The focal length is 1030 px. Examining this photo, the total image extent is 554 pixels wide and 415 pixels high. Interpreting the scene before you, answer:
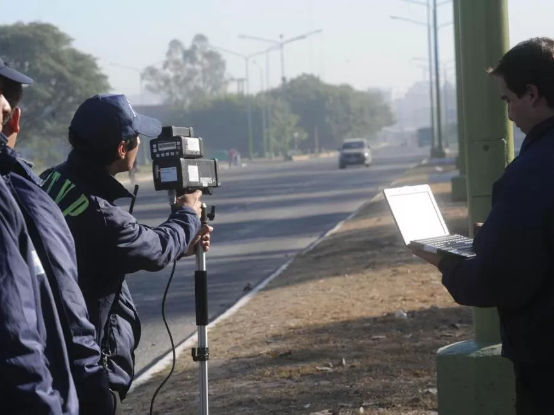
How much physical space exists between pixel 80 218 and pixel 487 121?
244 cm

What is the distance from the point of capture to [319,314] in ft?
31.3

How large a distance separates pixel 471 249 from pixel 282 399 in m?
3.06

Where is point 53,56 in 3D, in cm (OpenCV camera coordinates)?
(-1578, -1067, 7236)

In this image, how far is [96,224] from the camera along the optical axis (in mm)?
3546

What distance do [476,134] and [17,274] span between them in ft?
10.6

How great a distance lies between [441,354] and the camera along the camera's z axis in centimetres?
507

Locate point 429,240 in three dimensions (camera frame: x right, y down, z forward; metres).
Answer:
(0.55, 0.12, 3.68)

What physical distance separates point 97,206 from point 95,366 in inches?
25.6

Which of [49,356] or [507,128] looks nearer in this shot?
[49,356]

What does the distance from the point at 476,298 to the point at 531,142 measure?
0.51 meters

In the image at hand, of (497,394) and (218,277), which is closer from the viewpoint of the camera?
(497,394)

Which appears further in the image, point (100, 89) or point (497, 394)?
point (100, 89)

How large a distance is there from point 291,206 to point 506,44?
71.2 ft

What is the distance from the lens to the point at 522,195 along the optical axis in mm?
3007

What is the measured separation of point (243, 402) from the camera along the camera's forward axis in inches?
245

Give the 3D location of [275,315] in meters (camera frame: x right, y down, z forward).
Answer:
(-0.02, 1.02, 9.70)

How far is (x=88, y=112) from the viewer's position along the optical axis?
3.67m

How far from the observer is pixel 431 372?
6642 mm

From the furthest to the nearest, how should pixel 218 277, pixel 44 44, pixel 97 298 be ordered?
pixel 44 44 → pixel 218 277 → pixel 97 298

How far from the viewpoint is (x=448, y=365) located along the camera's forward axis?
504 centimetres

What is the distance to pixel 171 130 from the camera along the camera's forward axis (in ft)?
14.3

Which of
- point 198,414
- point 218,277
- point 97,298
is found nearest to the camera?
point 97,298
